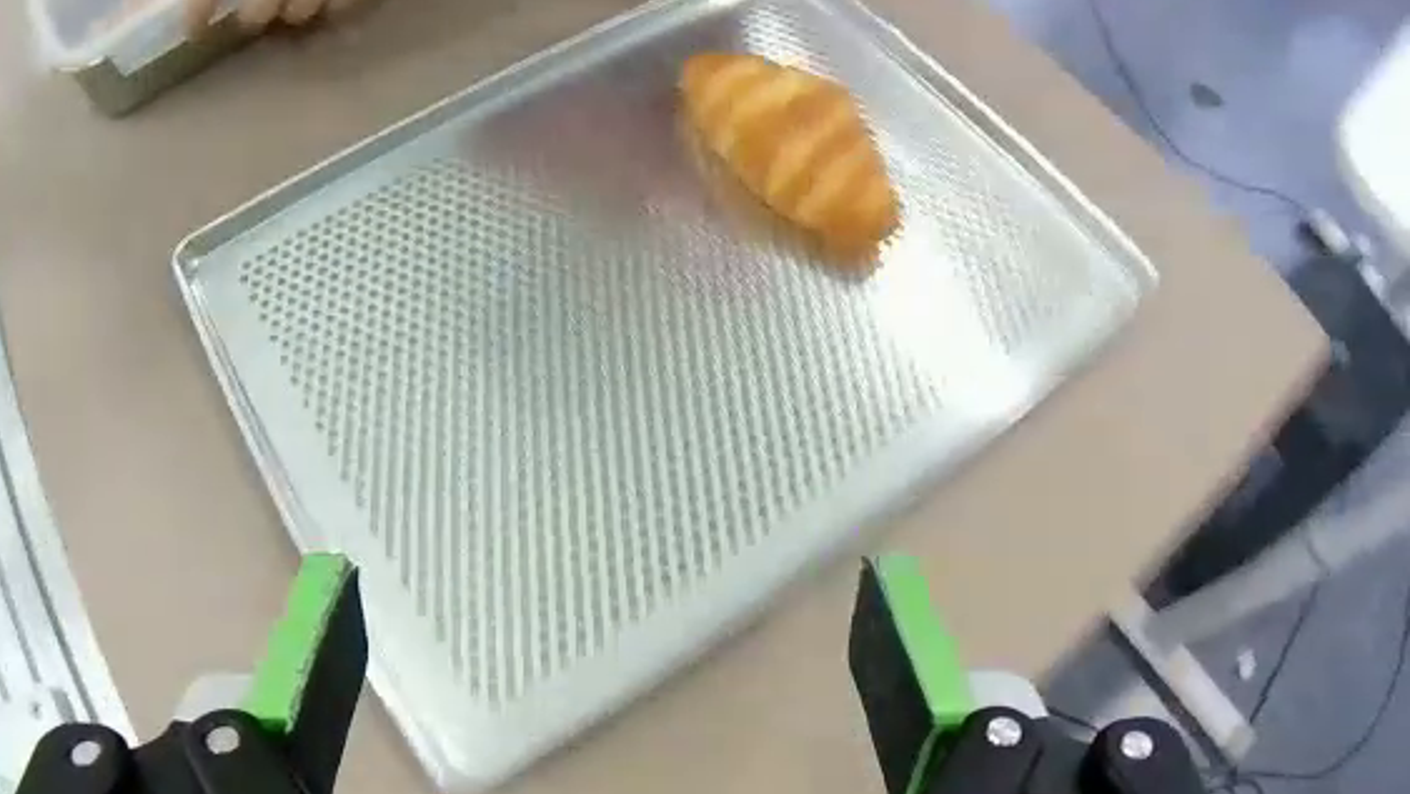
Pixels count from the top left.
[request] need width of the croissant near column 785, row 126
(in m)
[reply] Close to 0.066m.
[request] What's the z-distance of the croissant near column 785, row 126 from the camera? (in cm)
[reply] That's 41.1cm.
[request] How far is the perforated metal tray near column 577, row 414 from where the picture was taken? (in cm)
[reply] 39.1cm.
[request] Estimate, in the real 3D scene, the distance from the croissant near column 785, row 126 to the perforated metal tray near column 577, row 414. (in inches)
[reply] Roughly 6.4in in a straight line.
